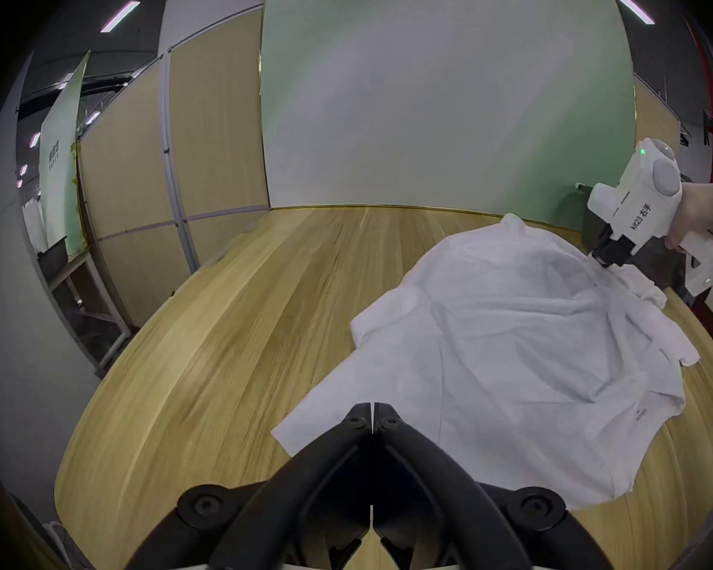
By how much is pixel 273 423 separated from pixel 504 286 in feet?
0.992

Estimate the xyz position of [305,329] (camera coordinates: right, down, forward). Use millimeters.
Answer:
(-53, 46, 242)

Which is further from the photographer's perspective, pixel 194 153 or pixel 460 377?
pixel 194 153

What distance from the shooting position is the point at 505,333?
210 millimetres

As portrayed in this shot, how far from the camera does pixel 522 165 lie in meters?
0.478

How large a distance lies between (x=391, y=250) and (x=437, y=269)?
0.323 ft

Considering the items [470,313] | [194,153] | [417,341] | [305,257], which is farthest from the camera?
[194,153]

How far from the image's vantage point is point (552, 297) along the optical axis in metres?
0.249

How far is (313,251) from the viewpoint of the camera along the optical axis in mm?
397

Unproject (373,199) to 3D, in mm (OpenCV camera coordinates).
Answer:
(42, -223, 600)

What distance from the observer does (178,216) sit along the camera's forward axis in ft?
2.297

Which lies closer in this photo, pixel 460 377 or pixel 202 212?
pixel 460 377

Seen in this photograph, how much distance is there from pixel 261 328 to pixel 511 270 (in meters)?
0.343

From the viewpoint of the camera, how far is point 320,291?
0.298m

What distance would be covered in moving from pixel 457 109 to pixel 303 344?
603 mm

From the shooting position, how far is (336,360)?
207 millimetres

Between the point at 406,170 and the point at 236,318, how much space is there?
1.667 feet

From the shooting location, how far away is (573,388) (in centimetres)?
14.2

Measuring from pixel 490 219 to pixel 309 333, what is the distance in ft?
1.733

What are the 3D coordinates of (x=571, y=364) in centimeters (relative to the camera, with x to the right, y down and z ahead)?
(21.1, 7.5, 16.4)

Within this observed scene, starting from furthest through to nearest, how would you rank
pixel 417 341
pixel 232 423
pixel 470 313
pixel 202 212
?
pixel 202 212 > pixel 470 313 > pixel 417 341 > pixel 232 423

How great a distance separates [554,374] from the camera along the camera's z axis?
0.160m

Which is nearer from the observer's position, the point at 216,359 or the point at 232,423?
the point at 232,423
